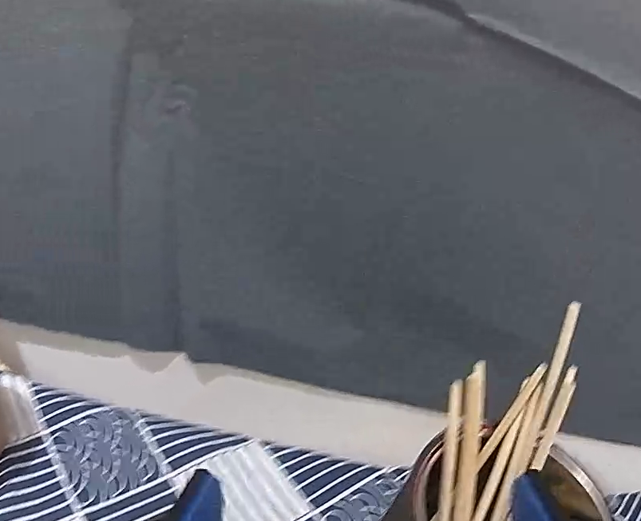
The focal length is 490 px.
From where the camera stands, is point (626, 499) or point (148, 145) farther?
point (626, 499)

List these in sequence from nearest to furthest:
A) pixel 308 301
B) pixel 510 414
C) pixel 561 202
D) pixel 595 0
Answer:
pixel 510 414 < pixel 595 0 < pixel 561 202 < pixel 308 301

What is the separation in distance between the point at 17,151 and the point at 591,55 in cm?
40.1

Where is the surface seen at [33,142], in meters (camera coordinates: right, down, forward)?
(-0.215, -0.098, 0.319)

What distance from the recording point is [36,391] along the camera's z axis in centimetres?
34.3

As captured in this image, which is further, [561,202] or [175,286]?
[175,286]

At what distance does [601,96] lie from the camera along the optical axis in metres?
0.26

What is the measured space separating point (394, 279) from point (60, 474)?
11.12 inches

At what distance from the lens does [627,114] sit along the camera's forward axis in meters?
0.26

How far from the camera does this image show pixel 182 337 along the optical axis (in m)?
0.40

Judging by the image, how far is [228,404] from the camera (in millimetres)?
426

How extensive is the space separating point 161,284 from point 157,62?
0.17 metres

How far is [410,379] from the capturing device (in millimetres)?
400

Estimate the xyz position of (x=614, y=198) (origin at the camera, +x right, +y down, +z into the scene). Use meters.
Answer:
(0.198, -0.051, 0.293)

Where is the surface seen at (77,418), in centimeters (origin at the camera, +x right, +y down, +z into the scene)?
(-19.1, 11.3, 33.3)

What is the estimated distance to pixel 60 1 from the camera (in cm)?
26.4

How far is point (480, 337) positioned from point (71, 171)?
0.34 m

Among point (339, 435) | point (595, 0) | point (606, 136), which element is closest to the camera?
point (595, 0)

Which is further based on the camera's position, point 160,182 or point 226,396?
point 226,396

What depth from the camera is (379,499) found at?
1.103 feet

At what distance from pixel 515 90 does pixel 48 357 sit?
45.9 centimetres

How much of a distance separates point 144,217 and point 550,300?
30.7 cm

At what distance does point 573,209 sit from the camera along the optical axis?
303 millimetres
